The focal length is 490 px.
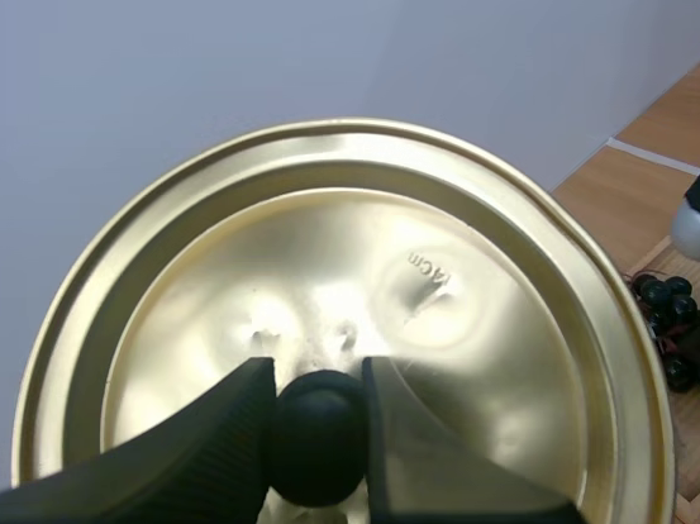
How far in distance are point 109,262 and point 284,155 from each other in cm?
6.0

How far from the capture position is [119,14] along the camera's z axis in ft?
0.923

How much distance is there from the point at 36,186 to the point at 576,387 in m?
0.318

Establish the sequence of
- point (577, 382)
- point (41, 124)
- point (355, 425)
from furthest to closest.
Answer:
point (41, 124) > point (577, 382) > point (355, 425)

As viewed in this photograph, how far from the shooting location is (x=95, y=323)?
145 mm

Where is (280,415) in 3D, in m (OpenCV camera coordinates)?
(-0.016, 0.035, 0.113)

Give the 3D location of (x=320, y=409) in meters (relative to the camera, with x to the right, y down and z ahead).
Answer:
(-0.006, 0.033, 0.111)

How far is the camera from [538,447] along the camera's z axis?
0.130 m

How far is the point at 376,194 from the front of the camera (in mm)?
147

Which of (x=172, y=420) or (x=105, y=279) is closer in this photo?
(x=172, y=420)

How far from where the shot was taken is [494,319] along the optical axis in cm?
13.8

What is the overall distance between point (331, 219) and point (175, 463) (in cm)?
9.0

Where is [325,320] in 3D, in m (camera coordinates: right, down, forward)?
(-0.007, 0.017, 0.144)

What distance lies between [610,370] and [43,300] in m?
0.354

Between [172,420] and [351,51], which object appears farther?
[351,51]

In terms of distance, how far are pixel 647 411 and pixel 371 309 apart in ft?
0.250

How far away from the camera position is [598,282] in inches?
4.99

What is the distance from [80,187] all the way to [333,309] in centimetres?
24.9

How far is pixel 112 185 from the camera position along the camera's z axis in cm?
32.8

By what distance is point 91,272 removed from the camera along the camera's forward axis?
14.6cm

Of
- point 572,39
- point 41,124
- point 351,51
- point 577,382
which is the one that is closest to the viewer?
point 577,382

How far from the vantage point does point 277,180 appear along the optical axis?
14.8 centimetres

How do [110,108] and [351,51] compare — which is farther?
[351,51]
